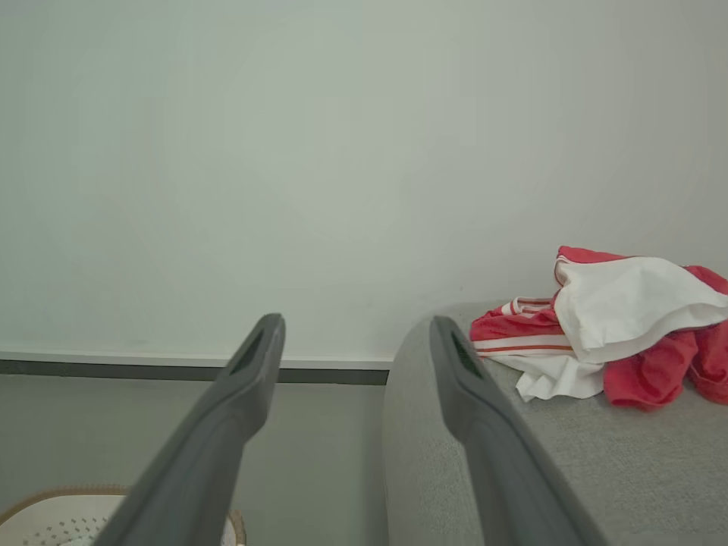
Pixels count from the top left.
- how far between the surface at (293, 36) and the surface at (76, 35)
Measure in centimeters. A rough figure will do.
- Best guess: 33cm.
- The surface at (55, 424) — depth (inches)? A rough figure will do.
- Its depth is about 27in.
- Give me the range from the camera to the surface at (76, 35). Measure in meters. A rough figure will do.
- That's 0.56m.
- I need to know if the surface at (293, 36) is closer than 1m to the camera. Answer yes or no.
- yes
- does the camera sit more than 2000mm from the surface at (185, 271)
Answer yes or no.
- no
